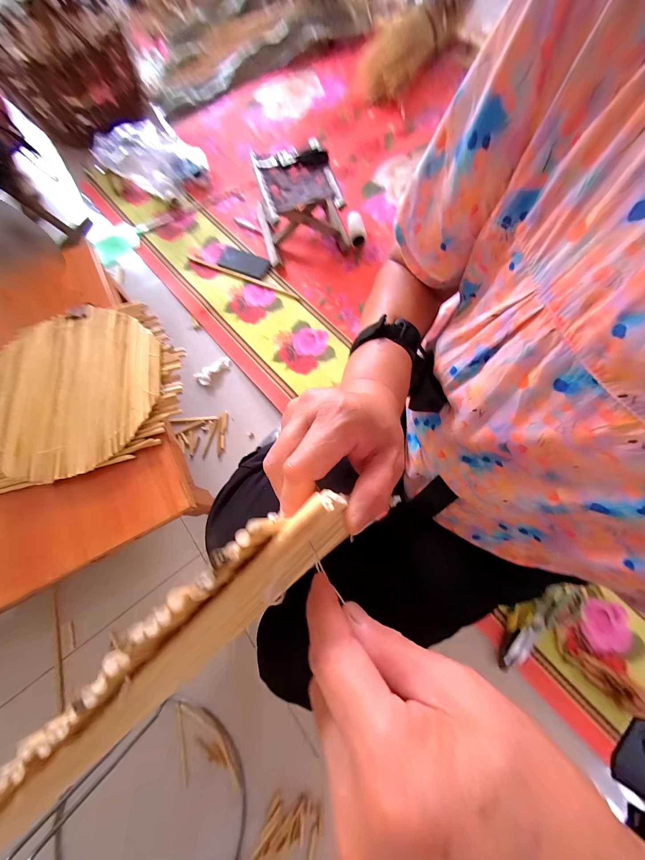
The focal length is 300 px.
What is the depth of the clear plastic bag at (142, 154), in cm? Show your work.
Edge pixels: (112, 129), (183, 197)
Real size ≈ 31.4 cm
Size in the image = √((183 − 112)² + (197 − 129)²) = 98 px
Depth = focal length × real size / size in the image = 300 × 31.4 / 98 = 96.1 cm
